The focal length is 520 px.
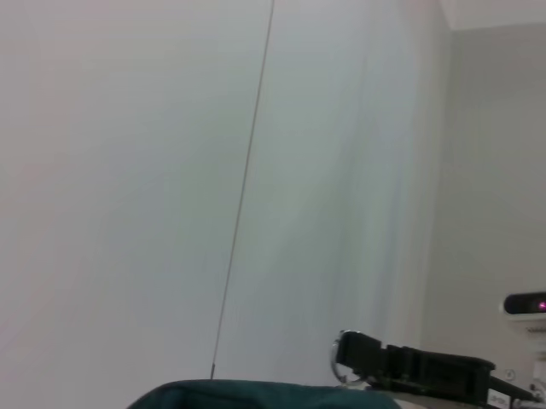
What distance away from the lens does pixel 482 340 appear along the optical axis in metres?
1.559

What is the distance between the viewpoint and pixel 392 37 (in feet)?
3.977

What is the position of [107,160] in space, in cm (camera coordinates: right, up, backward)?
(-15.2, 4.4, -49.6)

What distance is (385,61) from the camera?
3.840ft

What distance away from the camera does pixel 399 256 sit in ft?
4.455

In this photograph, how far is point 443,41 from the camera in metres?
1.635

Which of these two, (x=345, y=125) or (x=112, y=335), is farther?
(x=345, y=125)

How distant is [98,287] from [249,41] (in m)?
0.388

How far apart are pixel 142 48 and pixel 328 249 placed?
0.541m

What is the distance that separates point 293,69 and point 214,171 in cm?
25.7

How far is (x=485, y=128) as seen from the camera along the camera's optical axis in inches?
66.31

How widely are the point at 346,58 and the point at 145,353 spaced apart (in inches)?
26.58

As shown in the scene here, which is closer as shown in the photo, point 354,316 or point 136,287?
point 136,287

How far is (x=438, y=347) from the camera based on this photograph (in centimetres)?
159.8

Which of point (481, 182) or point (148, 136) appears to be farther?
point (481, 182)

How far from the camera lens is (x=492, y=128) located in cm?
167.8

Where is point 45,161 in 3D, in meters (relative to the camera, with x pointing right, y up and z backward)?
(-0.185, 0.038, -0.438)

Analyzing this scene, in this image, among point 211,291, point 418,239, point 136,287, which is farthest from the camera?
point 418,239

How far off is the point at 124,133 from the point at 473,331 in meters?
1.377

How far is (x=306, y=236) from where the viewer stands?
0.870 metres

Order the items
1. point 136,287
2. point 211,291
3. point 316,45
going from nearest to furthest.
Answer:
point 136,287, point 211,291, point 316,45

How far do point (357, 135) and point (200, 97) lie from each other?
1.658 ft

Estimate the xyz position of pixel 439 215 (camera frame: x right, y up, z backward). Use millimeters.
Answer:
(553, -26, -1677)
